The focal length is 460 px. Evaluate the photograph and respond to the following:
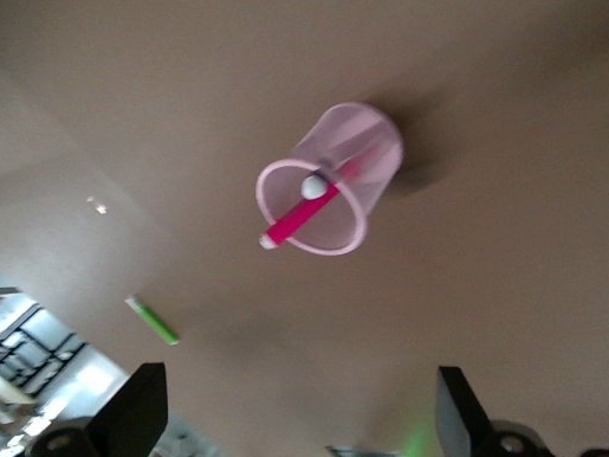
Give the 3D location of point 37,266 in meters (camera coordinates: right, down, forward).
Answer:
(-0.604, 0.086, 1.079)

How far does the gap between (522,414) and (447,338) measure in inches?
6.24

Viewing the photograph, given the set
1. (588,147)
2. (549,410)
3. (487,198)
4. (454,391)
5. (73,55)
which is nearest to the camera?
(454,391)

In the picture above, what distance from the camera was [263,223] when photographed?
549 millimetres

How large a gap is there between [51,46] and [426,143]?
426mm

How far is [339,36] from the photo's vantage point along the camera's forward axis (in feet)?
1.115

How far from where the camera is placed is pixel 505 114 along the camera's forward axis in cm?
31.9

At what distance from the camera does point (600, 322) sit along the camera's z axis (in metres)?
0.409

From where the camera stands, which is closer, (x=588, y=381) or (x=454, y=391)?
(x=454, y=391)

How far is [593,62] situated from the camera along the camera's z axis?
0.269 metres

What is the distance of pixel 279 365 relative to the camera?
81.9 cm

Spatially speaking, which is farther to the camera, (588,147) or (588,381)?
(588,381)

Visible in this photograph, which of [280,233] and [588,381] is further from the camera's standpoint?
[588,381]

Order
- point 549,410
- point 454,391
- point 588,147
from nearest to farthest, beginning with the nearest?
point 454,391
point 588,147
point 549,410

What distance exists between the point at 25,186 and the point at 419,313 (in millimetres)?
687

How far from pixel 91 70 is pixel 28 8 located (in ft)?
0.270

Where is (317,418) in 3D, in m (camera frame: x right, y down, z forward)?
(0.027, 0.373, 0.915)

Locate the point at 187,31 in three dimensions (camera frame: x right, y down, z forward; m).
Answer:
(-0.104, -0.176, 0.408)

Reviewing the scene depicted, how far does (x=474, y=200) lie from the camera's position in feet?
1.256

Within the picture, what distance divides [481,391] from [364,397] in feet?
0.741

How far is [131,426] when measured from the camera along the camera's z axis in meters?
0.129

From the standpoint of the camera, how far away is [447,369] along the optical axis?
141 mm

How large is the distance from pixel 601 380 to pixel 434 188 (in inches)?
11.17
